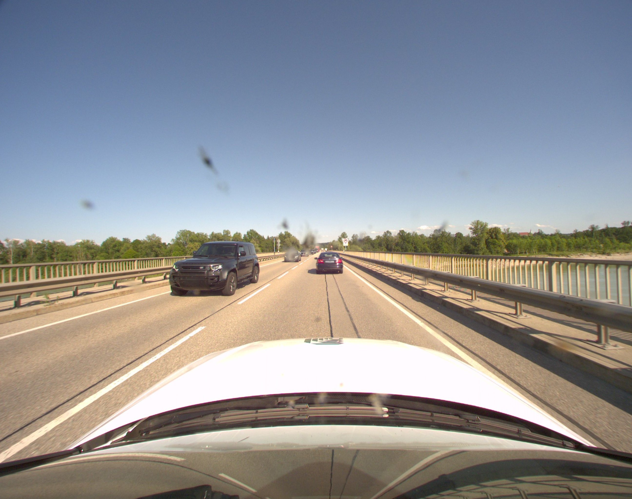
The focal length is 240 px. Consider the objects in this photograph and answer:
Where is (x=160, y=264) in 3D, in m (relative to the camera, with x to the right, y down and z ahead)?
(-8.48, 0.84, 12.50)

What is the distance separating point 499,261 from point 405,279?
403 cm

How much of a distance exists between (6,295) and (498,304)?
11.1 metres

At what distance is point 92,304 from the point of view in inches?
263

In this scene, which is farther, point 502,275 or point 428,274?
point 428,274

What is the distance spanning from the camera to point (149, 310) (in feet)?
19.9

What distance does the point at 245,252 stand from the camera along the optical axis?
953cm

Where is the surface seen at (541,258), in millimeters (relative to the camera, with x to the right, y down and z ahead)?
(4855, 216, 5203)

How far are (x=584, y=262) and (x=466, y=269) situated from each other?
12.2 ft

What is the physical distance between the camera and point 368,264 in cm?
1904

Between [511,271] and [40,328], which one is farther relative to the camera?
[511,271]

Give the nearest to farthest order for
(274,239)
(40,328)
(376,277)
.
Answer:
(40,328), (376,277), (274,239)

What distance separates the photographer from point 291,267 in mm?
20223

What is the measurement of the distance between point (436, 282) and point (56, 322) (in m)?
10.6

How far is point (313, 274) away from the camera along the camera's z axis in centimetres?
1434

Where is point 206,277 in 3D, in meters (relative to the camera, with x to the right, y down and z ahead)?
(-3.72, 0.95, 7.76)

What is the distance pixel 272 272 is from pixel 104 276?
8.89m

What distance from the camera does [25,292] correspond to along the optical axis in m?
5.65

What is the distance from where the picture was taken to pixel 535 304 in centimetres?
376

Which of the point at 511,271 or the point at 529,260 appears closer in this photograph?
the point at 529,260

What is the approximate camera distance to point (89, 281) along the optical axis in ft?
23.7

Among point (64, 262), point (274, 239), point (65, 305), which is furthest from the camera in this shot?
point (274, 239)

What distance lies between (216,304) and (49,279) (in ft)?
18.6
